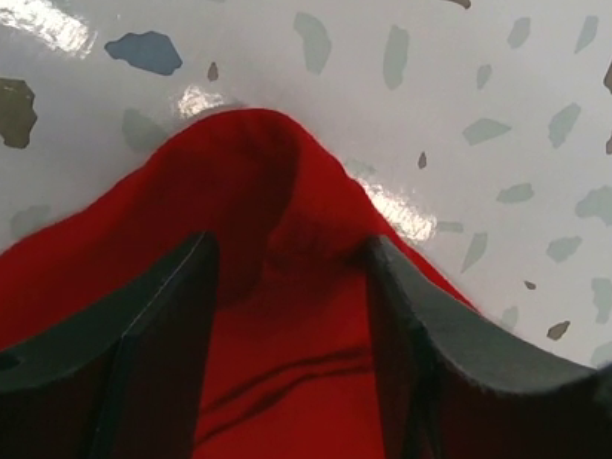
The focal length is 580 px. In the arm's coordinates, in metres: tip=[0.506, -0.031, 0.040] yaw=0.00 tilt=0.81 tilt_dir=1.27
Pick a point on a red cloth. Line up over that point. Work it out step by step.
Red cloth: at (290, 428)
Spot straight below the gripper: (288, 245)
Gap right in the picture ~ 0.005 m
Gap up in the picture ~ -0.060 m
Picture right, in the arm's axes = (cos(yaw), sin(yaw)) = (cos(0.00), sin(0.00)) = (1.000, 0.000)
Picture up, in the arm's axes = (-sin(yaw), cos(yaw)) = (0.000, 1.000)
Move = gap right * picture right + gap up * picture up = 0.005 * (1.000, 0.000) + (-0.060) * (0.000, 1.000) = (0.005, -0.060) m
Target = tip + move = (0.506, -0.031) + (0.005, -0.060) = (0.511, -0.091) m
Distance to move = sqrt(0.005**2 + (-0.060)**2) = 0.060 m
Lined up before the move (within 0.02 m)? 0.060 >= 0.02, so no
